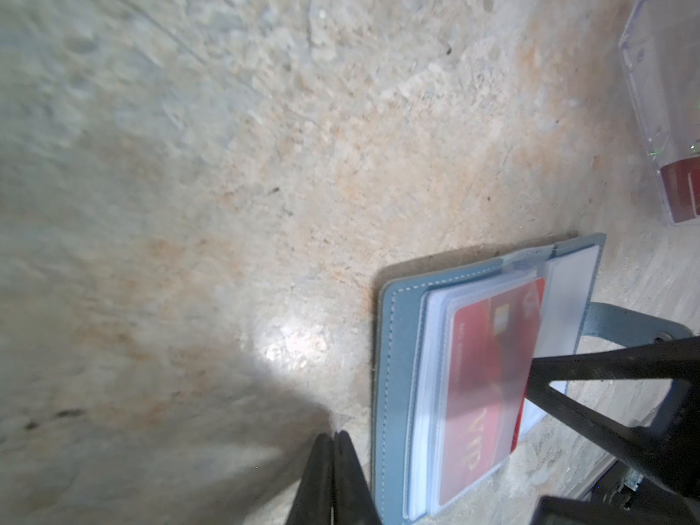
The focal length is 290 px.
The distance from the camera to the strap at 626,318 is 17.3 cm.
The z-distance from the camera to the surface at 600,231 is 18.6 cm.
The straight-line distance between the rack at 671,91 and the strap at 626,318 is 12.7 cm.
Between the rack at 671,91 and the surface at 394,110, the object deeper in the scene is the rack at 671,91.
